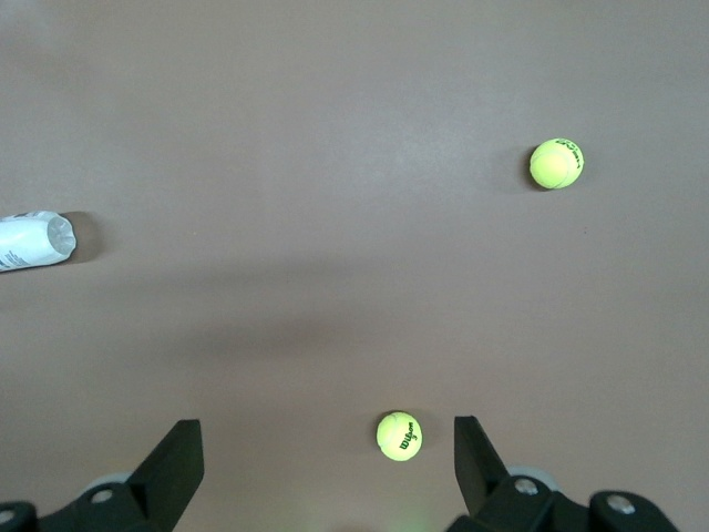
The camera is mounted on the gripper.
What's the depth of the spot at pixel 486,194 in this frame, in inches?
Around 24.4 in
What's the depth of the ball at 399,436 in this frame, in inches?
Around 24.4 in
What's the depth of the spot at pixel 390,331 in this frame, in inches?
Around 25.7 in
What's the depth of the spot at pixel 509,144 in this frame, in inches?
Around 23.9 in
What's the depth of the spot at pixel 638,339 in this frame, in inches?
Around 25.7 in
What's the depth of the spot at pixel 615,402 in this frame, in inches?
Around 26.4 in
